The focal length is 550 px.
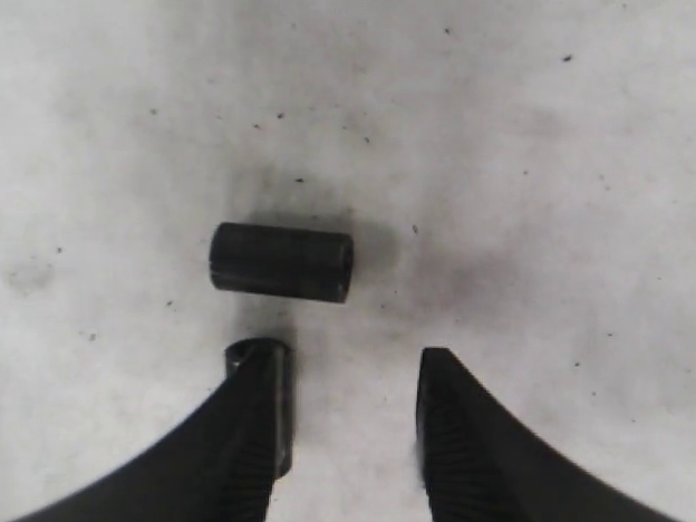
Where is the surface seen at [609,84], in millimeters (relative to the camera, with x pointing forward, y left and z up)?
(131, -62, 42)

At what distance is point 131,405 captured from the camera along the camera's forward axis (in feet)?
0.562

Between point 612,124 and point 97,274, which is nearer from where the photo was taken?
point 612,124

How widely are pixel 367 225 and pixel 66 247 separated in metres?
0.089

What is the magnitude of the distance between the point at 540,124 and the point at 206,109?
0.086m

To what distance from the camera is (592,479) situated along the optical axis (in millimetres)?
73

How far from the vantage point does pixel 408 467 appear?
0.531 ft

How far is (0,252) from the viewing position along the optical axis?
0.166 metres

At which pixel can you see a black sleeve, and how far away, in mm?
[280,263], 139 mm

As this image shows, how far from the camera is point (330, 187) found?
0.482 ft

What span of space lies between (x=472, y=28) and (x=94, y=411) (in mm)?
155

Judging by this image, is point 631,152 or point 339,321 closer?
point 631,152

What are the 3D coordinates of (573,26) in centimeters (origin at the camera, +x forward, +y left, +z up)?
(12.9, -5.3, 5.6)

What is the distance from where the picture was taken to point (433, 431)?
106 mm

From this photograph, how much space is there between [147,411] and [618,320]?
0.137 meters

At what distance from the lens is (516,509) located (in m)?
0.064

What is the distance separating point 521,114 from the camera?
13.6cm
